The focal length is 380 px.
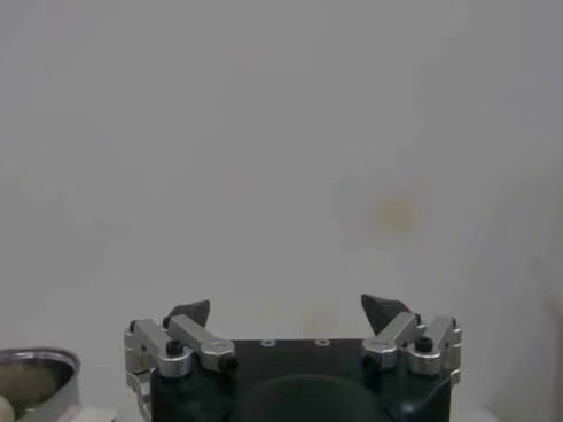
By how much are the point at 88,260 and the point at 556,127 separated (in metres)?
0.79

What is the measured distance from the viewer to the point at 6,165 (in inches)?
25.36

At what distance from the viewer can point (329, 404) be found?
125 mm

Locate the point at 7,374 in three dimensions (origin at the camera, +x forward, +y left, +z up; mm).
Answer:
(435, 330, -197)

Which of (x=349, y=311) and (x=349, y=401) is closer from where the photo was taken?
(x=349, y=401)

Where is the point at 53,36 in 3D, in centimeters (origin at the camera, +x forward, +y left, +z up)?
(63.8, 39.4, 30.1)

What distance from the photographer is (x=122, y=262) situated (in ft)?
2.09

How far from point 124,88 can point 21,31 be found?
21.3 cm

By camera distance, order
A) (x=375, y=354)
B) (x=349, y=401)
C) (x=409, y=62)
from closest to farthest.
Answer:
(x=349, y=401)
(x=375, y=354)
(x=409, y=62)

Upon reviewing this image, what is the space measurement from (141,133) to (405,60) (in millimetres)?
448

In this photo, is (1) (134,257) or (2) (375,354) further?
(1) (134,257)

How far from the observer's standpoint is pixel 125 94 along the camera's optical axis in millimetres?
634

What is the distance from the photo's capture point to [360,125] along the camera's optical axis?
61.6cm

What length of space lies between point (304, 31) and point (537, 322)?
23.37 inches

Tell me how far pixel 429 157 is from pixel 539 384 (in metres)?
0.40

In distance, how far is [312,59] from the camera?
0.62m

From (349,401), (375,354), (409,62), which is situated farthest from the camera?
(409,62)

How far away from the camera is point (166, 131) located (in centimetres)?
63.0

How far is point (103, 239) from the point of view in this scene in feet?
2.09

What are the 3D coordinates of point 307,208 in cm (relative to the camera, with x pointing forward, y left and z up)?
(61.8, -4.2, 0.4)

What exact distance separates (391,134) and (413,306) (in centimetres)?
27.8

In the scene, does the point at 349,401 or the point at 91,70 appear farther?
the point at 91,70

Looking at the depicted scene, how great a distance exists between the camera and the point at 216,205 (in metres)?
0.63
